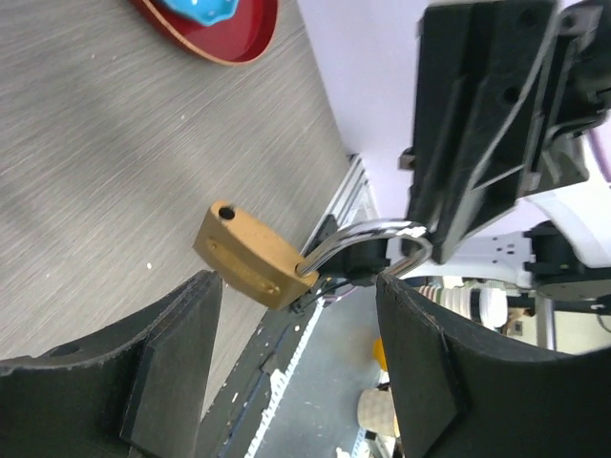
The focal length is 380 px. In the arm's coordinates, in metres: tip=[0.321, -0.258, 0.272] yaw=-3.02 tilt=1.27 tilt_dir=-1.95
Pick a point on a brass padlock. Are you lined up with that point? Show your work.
Brass padlock: at (251, 257)
Spot straight below the gripper: (16, 275)
Gap right in the image ≈ 0.006 m
Gap up in the image ≈ 0.009 m
Image right, in the arm's axes = (cos(yaw), sin(yaw)) = (cos(-3.02), sin(-3.02)) = (-0.993, -0.121)
Image up, in the arm's axes = (-sin(yaw), cos(yaw)) = (0.121, -0.993)
Move = gap right · image right + gap up · image up = 0.006 · (-0.993, -0.121) + 0.009 · (0.121, -0.993) = (-0.005, -0.010) m
Goal = tip + move = (0.321, -0.258) + (-0.005, -0.010) = (0.316, -0.268) m
Length of the move = √((-0.005)² + (-0.010)²) = 0.011 m
Lined up (within 0.02 m)? 0.011 < 0.02, so yes
